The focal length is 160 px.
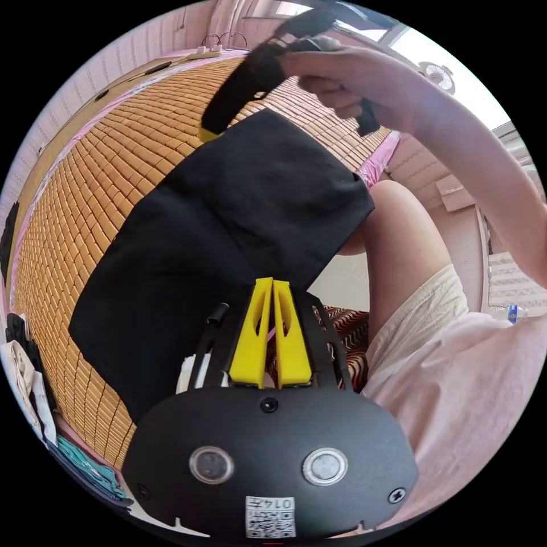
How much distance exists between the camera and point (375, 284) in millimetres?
314

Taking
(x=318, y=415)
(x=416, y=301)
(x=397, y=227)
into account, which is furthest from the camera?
(x=397, y=227)

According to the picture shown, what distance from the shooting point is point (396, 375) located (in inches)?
7.46

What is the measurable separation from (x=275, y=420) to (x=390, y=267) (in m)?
0.340

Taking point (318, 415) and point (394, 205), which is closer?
point (318, 415)

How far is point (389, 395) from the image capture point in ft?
0.581

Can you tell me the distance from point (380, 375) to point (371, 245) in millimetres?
283

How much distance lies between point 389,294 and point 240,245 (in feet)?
0.955

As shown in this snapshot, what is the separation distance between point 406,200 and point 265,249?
35.8 centimetres

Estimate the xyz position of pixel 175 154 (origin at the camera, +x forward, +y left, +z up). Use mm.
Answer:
(230, 204, 255)

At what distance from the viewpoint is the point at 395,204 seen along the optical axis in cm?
28.6

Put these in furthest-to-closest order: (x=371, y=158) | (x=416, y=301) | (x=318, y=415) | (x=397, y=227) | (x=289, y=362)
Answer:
(x=371, y=158), (x=397, y=227), (x=416, y=301), (x=289, y=362), (x=318, y=415)

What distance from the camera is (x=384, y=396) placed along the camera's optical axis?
0.600ft

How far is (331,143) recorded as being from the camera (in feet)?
1.025

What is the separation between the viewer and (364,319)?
0.415 meters

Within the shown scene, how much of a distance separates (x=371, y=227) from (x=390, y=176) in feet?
5.238

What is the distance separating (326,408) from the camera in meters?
0.044

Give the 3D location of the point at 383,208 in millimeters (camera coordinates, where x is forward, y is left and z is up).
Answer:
(305, -254, 165)

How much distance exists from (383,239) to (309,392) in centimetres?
35.8

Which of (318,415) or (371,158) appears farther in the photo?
(371,158)

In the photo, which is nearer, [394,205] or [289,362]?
[289,362]

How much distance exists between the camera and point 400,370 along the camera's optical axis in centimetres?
18.8

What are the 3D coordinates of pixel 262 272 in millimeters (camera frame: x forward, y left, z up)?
(240, 19, 10)
